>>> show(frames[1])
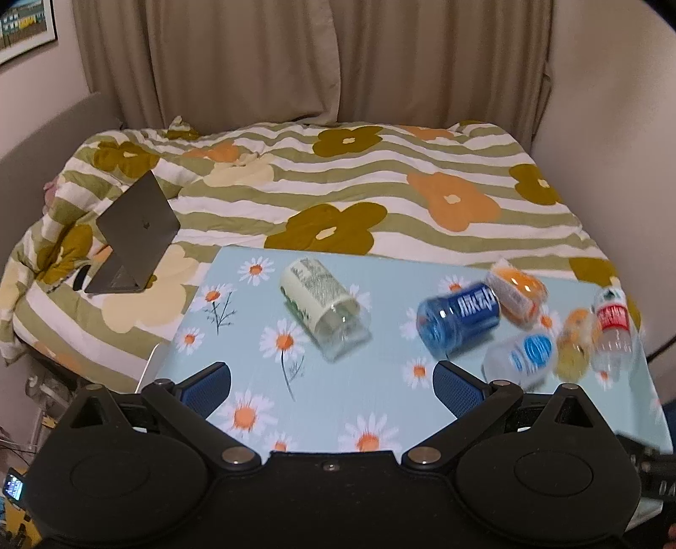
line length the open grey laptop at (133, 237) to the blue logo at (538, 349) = 80.3 centimeters
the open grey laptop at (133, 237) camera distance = 63.9 centimeters
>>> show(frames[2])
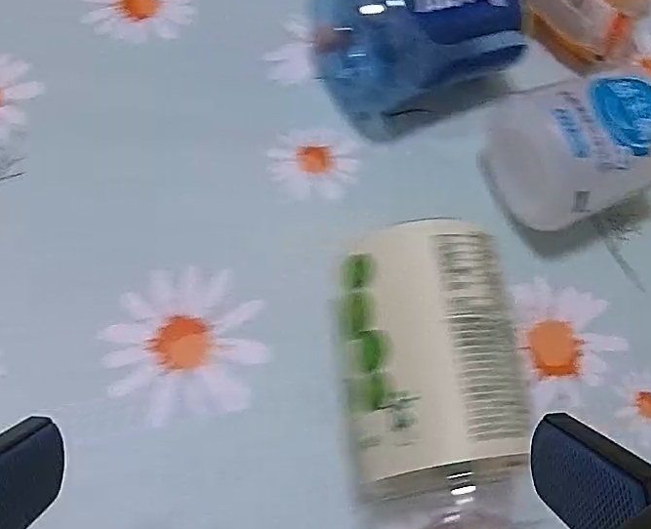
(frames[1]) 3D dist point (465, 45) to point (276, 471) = 155.9 centimeters
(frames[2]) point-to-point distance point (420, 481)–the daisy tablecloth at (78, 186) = 18.4 centimeters
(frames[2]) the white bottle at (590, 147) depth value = 27.2 centimeters
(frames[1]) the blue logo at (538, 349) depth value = 27.8 centimeters
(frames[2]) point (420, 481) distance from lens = 21.5 centimeters
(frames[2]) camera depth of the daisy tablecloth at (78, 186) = 29.4 centimeters
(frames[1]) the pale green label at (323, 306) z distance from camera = 32.6 centimeters
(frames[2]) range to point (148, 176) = 30.1 centimeters
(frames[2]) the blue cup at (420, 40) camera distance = 28.7 centimeters
